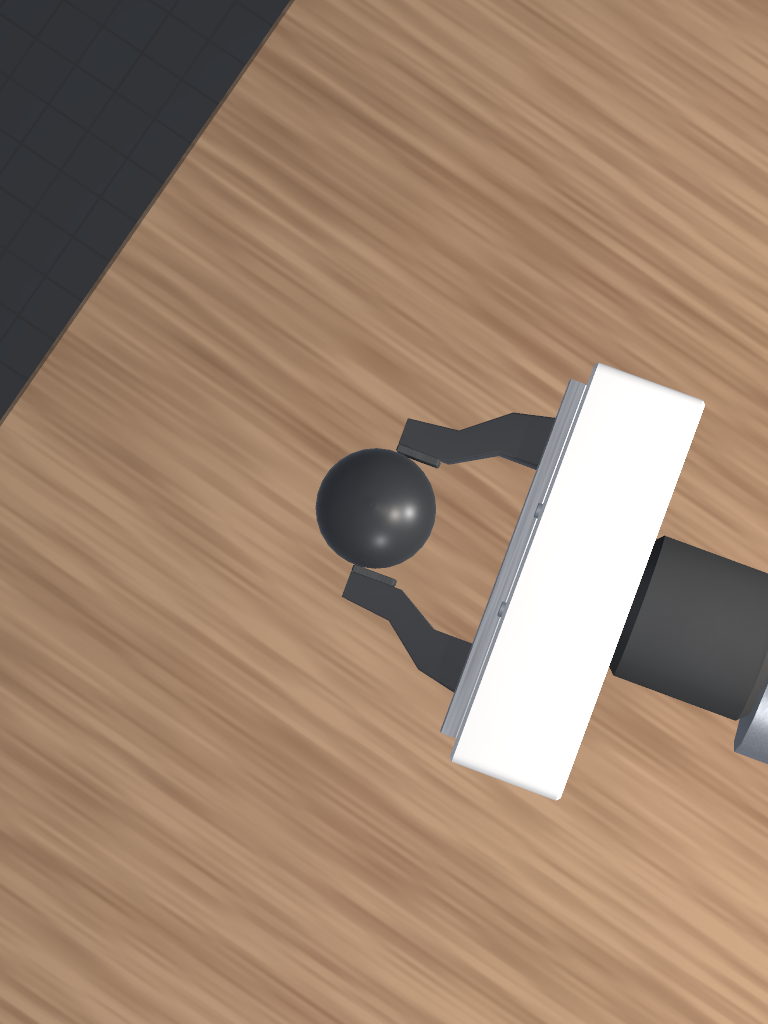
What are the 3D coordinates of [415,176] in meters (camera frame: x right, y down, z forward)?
(0.014, -0.147, 1.207)

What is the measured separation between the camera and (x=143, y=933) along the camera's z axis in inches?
46.92

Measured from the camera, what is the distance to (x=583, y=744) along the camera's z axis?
119.6cm

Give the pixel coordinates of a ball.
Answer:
(375, 508)

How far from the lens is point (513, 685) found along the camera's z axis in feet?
2.886

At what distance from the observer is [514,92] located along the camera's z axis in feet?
3.965

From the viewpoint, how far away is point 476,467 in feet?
3.940

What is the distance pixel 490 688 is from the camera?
880 mm

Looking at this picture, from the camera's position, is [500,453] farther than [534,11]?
No

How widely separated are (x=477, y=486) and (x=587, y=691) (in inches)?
13.01

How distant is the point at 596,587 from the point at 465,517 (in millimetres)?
322

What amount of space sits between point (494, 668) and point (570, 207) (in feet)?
1.237

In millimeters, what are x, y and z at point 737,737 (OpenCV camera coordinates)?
(116, 74, 905)

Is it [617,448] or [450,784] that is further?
[450,784]

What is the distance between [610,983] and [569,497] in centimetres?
37.5

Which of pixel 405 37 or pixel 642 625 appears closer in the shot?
pixel 642 625

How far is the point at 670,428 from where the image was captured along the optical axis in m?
0.881

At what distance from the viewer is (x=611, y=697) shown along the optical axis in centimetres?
119.7
